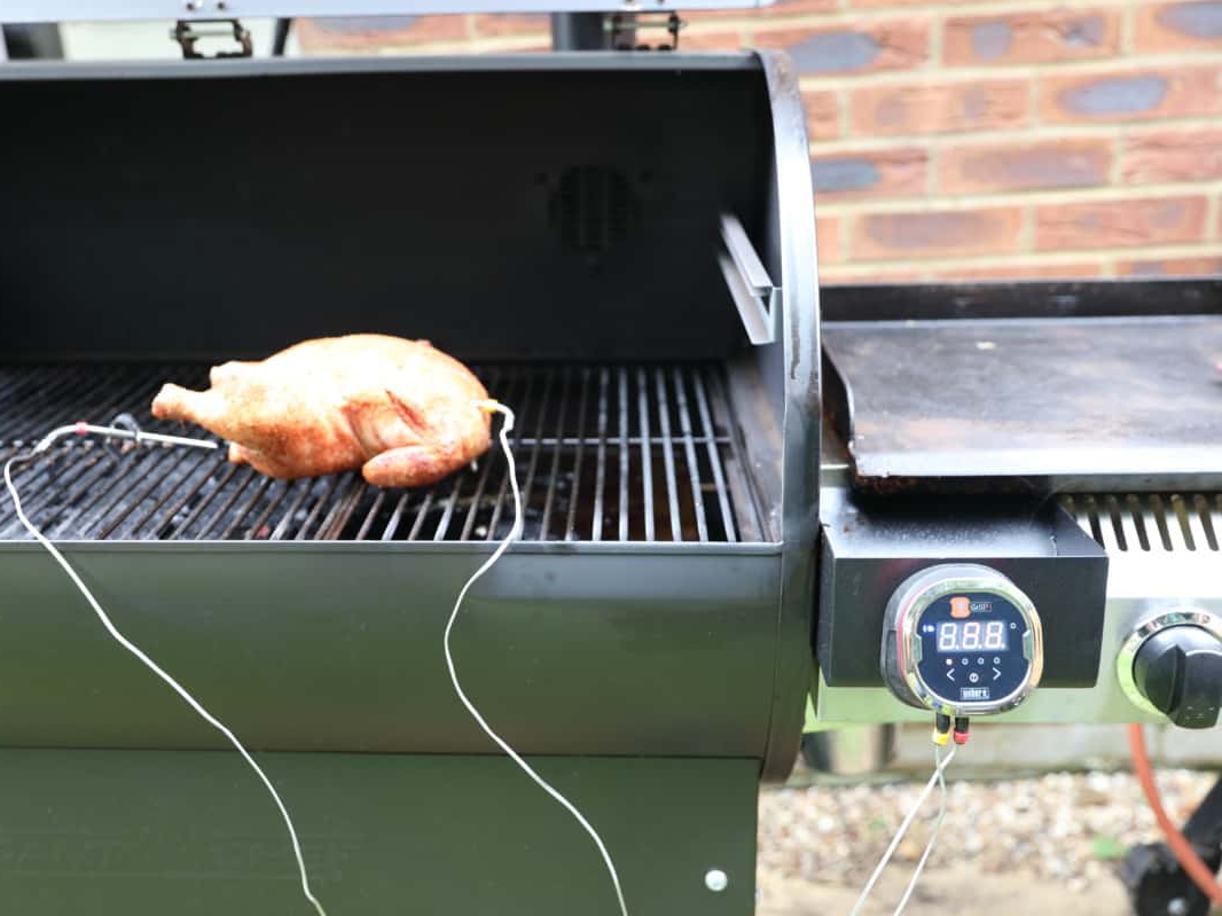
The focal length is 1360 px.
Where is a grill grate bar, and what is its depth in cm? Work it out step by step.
Location: (667, 455)
Edge pixels: (658, 369), (679, 542)
Size in the image = √((679 − 658)² + (542 − 369)²) = 174 px
True size ≈ 11.9 cm
Depth = focal length × true size ÷ size in the image = 1360 × 11.9 ÷ 174 = 93.0 cm
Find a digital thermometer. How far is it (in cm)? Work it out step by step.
Location: (961, 641)
Edge pixels: (884, 621), (1042, 660)
Size in the image = √((1042 − 884)² + (660 − 621)²) = 163 px
True size ≈ 8.8 cm
Depth = focal length × true size ÷ size in the image = 1360 × 8.8 ÷ 163 = 73.4 cm
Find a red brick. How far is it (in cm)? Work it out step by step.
Location: (939, 108)
Edge pixels: (850, 114), (1029, 101)
Size in the image = √((1029 − 850)² + (114 − 101)²) = 179 px
True size ≈ 19.8 cm
Depth = focal length × true size ÷ size in the image = 1360 × 19.8 ÷ 179 = 150.4 cm
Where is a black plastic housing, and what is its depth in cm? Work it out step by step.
Location: (954, 538)
Edge pixels: (822, 569), (1105, 579)
Size in the image = √((1105 − 822)² + (579 − 569)²) = 283 px
True size ≈ 15.7 cm
Depth = focal length × true size ÷ size in the image = 1360 × 15.7 ÷ 283 = 75.4 cm
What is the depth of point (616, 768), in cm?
85.5
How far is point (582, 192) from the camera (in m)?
1.118
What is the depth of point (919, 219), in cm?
154.1
